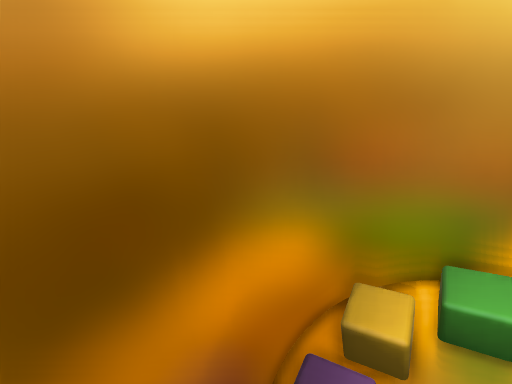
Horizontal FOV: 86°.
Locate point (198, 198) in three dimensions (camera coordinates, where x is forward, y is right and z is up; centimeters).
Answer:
(6.2, -1.3, -0.1)

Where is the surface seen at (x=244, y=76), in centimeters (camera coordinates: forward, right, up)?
(7.2, -0.3, 3.0)

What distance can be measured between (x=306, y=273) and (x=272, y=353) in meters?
0.03

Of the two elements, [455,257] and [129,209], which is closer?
[129,209]

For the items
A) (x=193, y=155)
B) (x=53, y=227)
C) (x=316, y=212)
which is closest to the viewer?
(x=53, y=227)

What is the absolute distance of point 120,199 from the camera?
4.1 centimetres

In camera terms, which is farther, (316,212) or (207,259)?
(316,212)

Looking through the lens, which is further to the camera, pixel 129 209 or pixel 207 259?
pixel 207 259

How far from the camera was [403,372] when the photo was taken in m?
0.09

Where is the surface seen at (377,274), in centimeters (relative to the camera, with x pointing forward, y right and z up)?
(12.8, 5.7, -3.8)

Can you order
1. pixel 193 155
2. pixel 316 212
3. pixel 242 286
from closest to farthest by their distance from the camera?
pixel 193 155
pixel 242 286
pixel 316 212

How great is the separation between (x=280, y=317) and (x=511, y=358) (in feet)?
0.25

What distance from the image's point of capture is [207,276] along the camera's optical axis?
6.5cm

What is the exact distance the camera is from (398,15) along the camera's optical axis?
84 mm

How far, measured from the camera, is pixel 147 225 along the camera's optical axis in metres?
0.05

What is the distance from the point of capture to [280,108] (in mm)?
82

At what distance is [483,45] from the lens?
8.4 centimetres

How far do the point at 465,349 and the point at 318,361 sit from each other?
57mm

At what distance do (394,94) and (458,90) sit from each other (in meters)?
0.02

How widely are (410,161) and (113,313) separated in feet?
0.35

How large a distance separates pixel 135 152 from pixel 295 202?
6.2 cm

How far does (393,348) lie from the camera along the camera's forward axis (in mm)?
89

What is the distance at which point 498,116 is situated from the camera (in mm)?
91
